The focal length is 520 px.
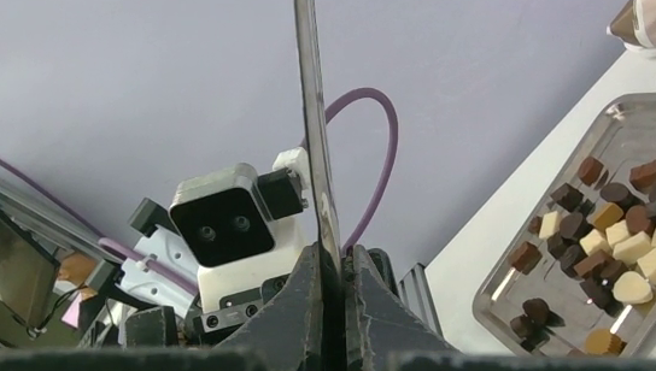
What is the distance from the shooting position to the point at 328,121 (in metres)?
0.818

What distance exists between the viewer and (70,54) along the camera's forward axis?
781 millimetres

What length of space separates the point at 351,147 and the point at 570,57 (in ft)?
1.179

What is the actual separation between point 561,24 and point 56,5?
0.730 m

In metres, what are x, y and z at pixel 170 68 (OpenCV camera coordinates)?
(-0.234, -0.175, 0.788)

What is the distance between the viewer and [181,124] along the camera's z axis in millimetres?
822

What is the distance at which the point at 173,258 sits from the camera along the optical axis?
1.450 feet

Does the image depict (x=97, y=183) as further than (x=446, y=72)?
Yes

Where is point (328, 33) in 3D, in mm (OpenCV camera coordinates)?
(2, -223, 766)

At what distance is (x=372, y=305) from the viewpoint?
0.096 m

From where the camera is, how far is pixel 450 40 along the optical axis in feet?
2.524

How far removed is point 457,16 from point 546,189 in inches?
11.06

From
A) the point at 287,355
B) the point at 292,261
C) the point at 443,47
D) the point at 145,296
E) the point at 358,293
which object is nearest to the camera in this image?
the point at 287,355

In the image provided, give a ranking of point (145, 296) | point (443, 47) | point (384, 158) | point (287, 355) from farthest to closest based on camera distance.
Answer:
point (384, 158) > point (443, 47) > point (145, 296) > point (287, 355)

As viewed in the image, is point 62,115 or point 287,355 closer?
point 287,355

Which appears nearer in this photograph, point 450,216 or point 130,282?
point 130,282

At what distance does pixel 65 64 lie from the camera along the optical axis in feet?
2.581

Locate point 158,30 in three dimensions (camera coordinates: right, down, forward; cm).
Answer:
(-24.5, -22.5, 76.7)

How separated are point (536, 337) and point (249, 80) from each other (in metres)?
0.531

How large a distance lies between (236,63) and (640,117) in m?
0.550

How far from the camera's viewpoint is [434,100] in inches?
31.69

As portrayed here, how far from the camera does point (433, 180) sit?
0.857 metres

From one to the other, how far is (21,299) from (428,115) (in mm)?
743
